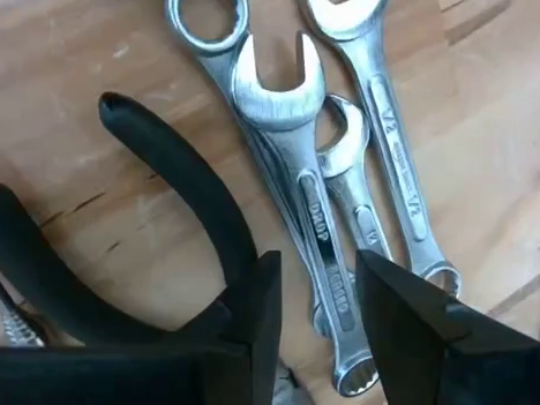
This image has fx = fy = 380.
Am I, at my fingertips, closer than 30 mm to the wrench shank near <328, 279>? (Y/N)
Y.
